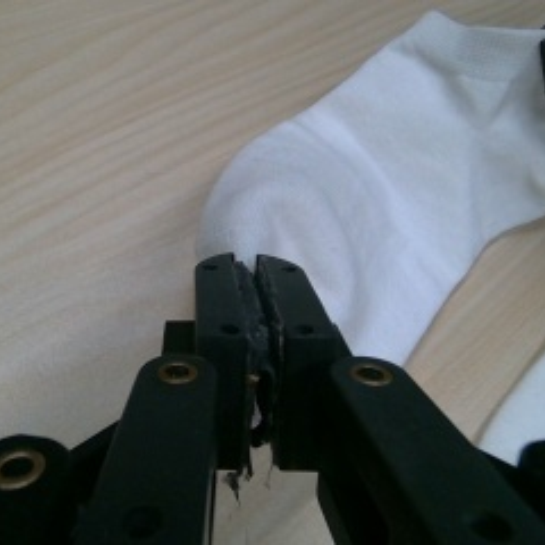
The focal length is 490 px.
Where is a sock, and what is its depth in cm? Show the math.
Pixel: (380, 187)
Edges: (327, 96), (482, 249)
Apparent size = sqrt((482 - 327)^2 + (249 - 96)^2) = 218 px
Real size ≈ 8.2 cm
Depth = focal length * real size / apparent size = 490 * 8.2 / 218 = 18.4 cm
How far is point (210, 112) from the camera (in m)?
0.197
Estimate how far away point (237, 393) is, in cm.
7.7
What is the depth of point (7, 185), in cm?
16.1
